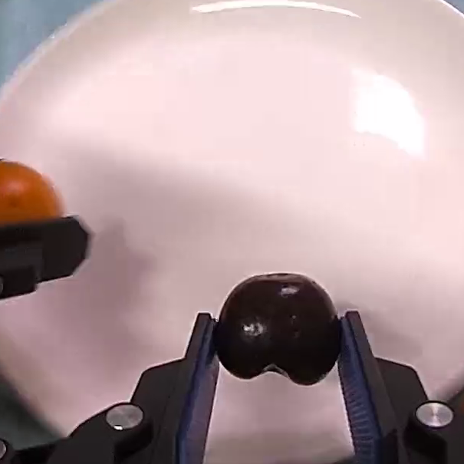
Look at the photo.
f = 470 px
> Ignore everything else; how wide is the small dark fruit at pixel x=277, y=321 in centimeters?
3.1
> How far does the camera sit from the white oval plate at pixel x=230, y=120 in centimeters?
21.7
